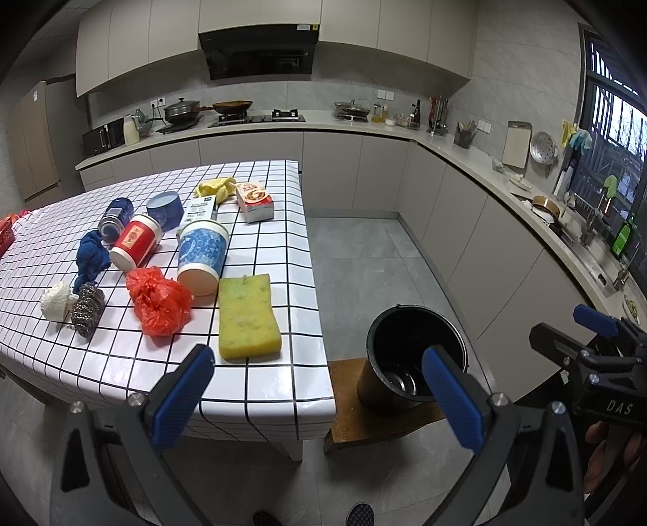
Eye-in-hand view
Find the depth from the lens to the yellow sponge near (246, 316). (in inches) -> 9.5 in
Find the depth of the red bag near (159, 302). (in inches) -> 8.6 in
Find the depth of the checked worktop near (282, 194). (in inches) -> 19.6 in
